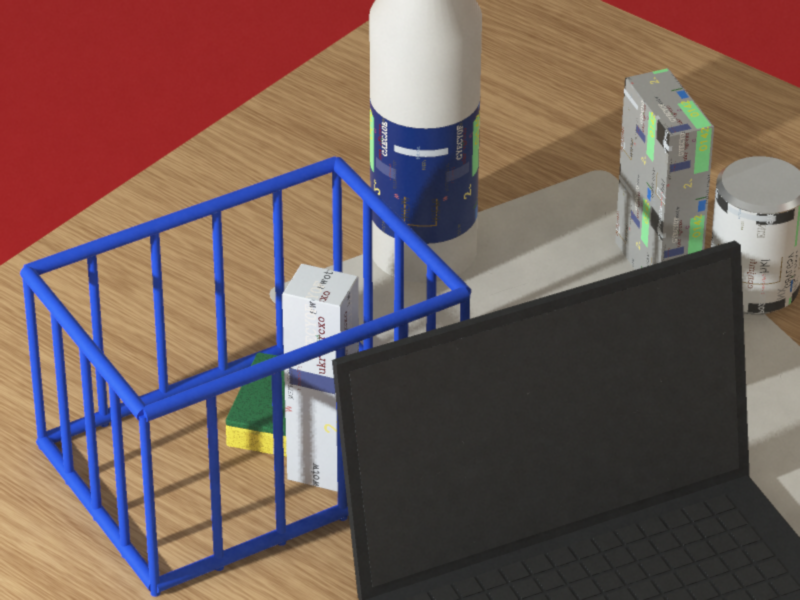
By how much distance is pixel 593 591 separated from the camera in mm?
2232

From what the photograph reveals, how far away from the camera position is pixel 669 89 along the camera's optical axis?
8.055ft

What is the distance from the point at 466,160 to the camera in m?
2.473

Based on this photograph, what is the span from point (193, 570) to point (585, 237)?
51.3 cm

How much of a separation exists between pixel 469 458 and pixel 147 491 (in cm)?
23.1

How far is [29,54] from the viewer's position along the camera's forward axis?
4.321 meters

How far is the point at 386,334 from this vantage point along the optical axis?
2479 millimetres

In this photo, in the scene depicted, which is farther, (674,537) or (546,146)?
(546,146)

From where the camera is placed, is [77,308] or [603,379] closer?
[603,379]

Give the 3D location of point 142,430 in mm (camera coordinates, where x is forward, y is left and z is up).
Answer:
(2145, 179, -90)

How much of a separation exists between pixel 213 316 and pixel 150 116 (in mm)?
1738

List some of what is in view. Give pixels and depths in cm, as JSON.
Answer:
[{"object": "box", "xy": [662, 171], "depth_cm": 243.7}]

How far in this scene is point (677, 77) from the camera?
9.063 feet

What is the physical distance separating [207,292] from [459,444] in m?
0.389

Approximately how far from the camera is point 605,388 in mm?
2241

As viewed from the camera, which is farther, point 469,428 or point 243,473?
point 243,473

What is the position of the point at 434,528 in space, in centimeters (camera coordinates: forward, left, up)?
(222.6, -2.5, -16.4)

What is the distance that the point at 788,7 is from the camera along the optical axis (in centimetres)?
441.8
